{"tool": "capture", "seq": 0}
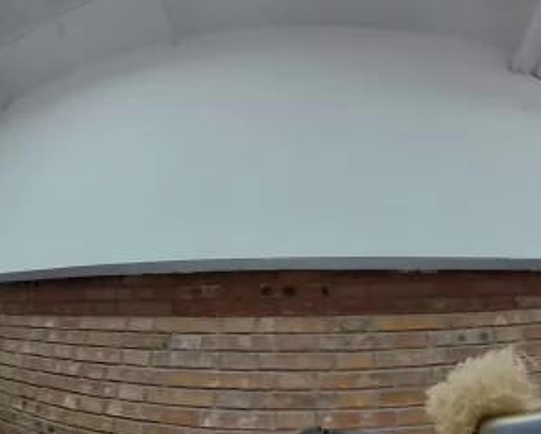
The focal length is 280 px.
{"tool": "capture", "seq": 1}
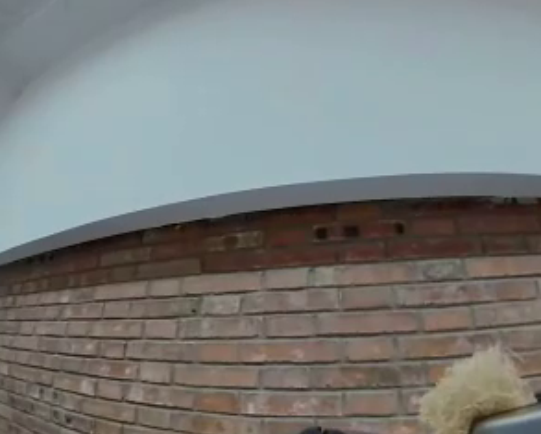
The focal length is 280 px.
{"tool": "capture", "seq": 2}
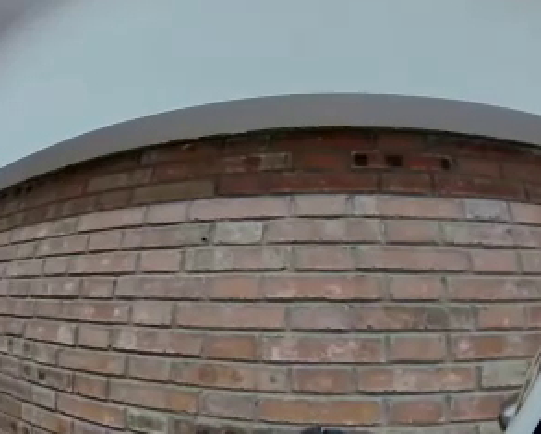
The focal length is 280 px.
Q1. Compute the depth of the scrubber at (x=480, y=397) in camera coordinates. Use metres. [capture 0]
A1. 0.087 metres.

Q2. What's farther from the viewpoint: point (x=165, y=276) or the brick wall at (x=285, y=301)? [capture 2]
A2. Point (x=165, y=276).

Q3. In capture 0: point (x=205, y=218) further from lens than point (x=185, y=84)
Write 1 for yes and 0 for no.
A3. 0

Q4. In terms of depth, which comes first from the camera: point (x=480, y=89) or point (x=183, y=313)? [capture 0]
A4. Point (x=183, y=313).

